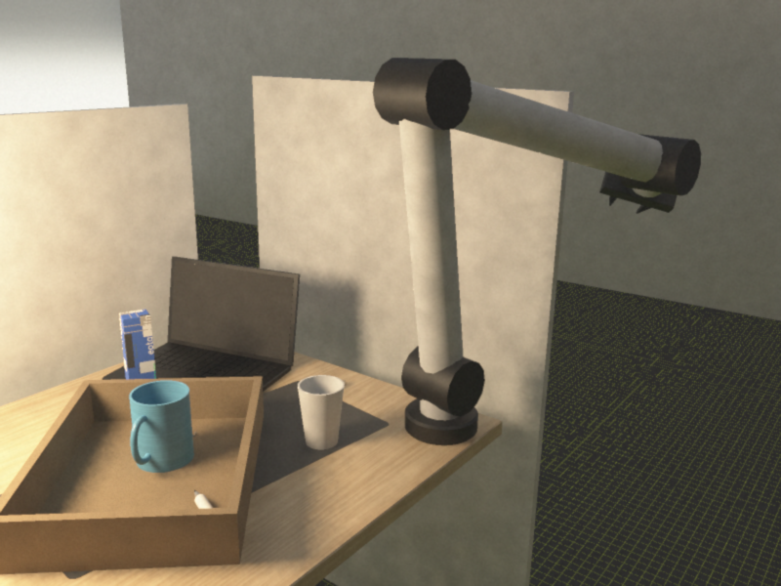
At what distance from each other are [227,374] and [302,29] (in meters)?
4.129

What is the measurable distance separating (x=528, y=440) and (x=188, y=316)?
74.7 centimetres

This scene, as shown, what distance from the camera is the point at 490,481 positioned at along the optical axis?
153.7 cm

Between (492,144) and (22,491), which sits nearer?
(22,491)

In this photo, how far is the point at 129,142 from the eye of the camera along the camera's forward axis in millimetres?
1522

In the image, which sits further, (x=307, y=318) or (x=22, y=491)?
(x=307, y=318)

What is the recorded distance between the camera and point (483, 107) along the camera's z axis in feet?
3.496

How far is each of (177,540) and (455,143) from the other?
2.784 ft

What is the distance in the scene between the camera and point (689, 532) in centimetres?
215.7

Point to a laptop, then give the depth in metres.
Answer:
(227, 322), 1.535 metres

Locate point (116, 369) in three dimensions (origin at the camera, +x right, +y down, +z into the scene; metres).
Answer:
(-0.538, 0.151, 1.456)

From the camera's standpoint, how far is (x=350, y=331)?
1.671m

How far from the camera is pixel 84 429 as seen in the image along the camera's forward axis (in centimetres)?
122.1

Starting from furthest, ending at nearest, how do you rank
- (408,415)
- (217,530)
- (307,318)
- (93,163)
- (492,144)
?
(307,318) > (93,163) > (492,144) > (408,415) > (217,530)

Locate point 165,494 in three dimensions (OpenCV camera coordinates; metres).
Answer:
(-0.325, 0.291, 1.070)

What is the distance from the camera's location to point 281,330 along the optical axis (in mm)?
1489

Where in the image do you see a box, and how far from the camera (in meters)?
(138, 345), 1.277 meters

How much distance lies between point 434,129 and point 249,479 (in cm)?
56.2

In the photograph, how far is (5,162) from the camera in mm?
1328
